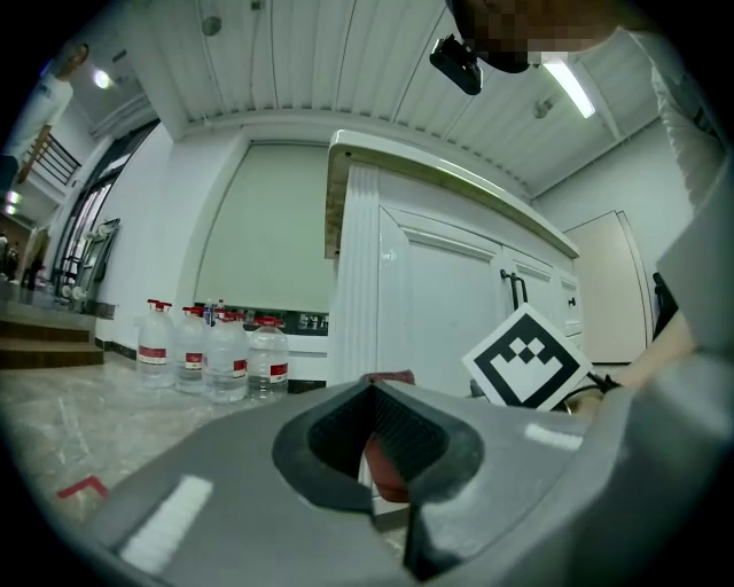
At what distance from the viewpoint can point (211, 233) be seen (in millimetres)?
1271

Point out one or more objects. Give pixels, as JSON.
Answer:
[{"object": "cloth", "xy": [384, 471]}]

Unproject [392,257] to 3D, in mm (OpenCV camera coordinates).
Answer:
(34, -53, 242)

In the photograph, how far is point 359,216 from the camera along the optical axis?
240 millimetres

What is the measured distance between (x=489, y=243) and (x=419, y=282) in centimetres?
20.8

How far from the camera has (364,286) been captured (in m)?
0.222

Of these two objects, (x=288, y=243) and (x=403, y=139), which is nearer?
(x=288, y=243)

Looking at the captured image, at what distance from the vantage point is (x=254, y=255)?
1.339m

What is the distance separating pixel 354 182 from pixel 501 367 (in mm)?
299

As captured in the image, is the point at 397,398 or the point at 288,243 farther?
the point at 288,243

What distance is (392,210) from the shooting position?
10.17 inches

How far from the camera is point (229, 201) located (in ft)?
4.474

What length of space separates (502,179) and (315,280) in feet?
10.044

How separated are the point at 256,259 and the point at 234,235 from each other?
0.359 m

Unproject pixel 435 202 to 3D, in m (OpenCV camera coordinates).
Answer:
(0.124, -0.173, 0.290)

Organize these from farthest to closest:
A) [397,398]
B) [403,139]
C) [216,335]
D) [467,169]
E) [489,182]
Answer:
1. [467,169]
2. [403,139]
3. [216,335]
4. [489,182]
5. [397,398]

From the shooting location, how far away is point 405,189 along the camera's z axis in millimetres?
277

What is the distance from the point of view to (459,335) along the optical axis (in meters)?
0.254
